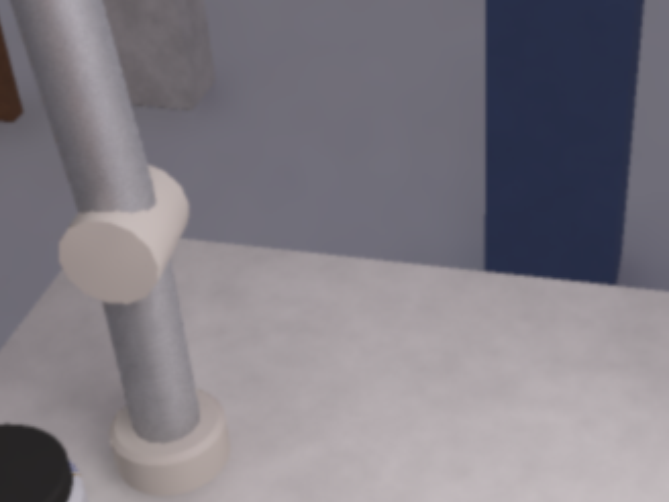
Q: What's the 3D distance the spot at pixel (x=663, y=101) to the spot at pixel (x=23, y=484), in cm? No need to be exact. Spell it out.
A: two hundred eight centimetres
Q: I need the actual distance from the spot at pixel (x=315, y=68) to the spot at pixel (x=70, y=156), not the on-screen one. In cm, please. No need to be exact. Spell it out.
A: two hundred six centimetres
Q: is the spot at pixel (x=70, y=156) further away than 45 centimetres from cam
A: yes
Q: Guess how far the spot at pixel (x=121, y=227) is from the lens. In cm, please. No need to be exact. Spell it out.
A: sixty-seven centimetres
Q: farther from camera: the spot at pixel (x=315, y=68) or the spot at pixel (x=502, y=362)?
A: the spot at pixel (x=315, y=68)
Q: which one is more distant the spot at pixel (x=663, y=101) or the spot at pixel (x=23, y=484)
A: the spot at pixel (x=663, y=101)
Q: Distance of the spot at pixel (x=133, y=372) from the lens, in cm? No need to be exact. Spell it out.
A: seventy-four centimetres
Q: what's the real distance the spot at pixel (x=133, y=372) to the spot at pixel (x=121, y=227)
In cm, please. No need to be exact. Spell it out.
A: eleven centimetres
